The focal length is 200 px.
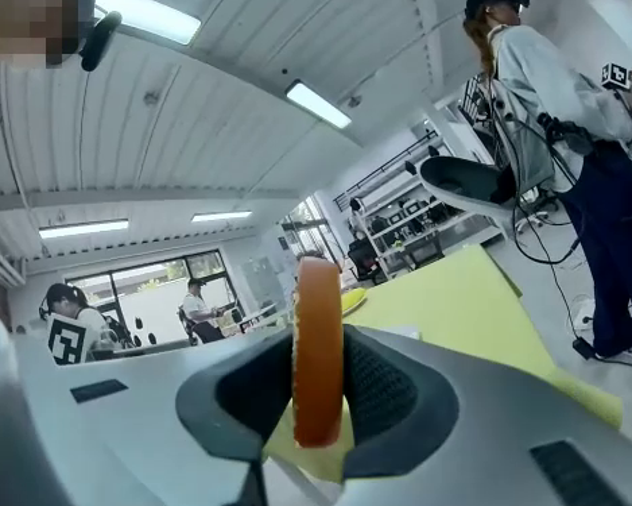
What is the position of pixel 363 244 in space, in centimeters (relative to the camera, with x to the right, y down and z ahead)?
(98.2, -15.8, 417.9)

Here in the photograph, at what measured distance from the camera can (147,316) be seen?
341.0 cm

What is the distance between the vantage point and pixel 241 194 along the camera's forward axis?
3.58 metres

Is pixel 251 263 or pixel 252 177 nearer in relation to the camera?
pixel 252 177

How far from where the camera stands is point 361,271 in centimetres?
407.3

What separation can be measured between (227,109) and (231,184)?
1.57 meters

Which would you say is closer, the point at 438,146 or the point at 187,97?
the point at 187,97

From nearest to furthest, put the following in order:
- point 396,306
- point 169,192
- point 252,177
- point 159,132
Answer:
point 396,306 → point 159,132 → point 169,192 → point 252,177

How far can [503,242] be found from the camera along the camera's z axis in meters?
2.27

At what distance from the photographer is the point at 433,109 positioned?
2744mm

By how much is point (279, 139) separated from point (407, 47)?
2198 millimetres

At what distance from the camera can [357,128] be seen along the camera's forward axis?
129.39 inches

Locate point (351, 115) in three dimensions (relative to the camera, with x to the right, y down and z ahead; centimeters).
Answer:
(56.9, -220.9, 281.5)

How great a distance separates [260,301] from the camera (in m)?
4.79

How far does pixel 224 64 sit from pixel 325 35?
1.04 metres

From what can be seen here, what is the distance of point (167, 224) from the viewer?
11.172 ft

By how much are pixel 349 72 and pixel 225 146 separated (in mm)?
1879
